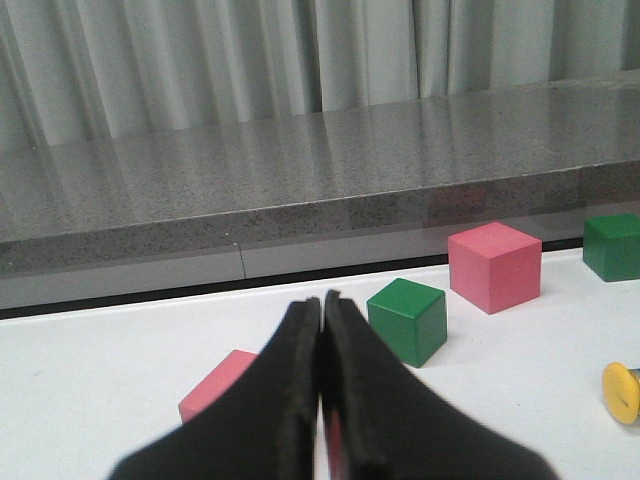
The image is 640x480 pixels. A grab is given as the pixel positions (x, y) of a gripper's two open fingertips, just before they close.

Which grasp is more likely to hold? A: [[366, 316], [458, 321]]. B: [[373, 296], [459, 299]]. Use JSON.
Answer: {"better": "A", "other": "slips"}

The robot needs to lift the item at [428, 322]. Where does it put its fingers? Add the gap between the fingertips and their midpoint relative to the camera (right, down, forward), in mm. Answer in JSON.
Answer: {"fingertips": [[359, 329], [456, 320]], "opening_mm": 83, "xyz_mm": [76, 91, 429]}

